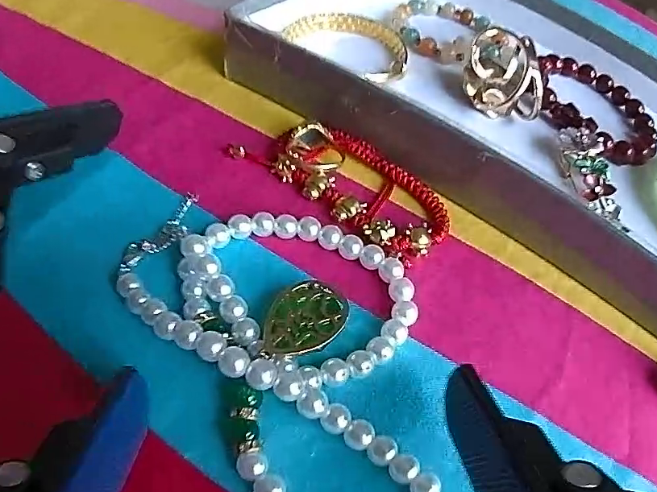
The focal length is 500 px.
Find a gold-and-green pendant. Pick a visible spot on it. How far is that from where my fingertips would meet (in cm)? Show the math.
Where the fingertips would meet: at (301, 387), depth ~ 12.9 cm
Gold-and-green pendant: at (306, 319), depth ~ 13.9 cm
Forward = object depth - fingertip depth = 13.9 - 12.9 = 1.0 cm
Right of the fingertips ~ 0.2 cm
Down from the fingertips ~ -1.7 cm
Straight-line distance = sqrt(forward**2 + right**2 + down**2) = sqrt(1.0**2 + 0.2**2 + (-1.7)**2) = 2.0 cm
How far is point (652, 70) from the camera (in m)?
0.220
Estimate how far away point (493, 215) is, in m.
0.163
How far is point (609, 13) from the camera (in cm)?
33.2
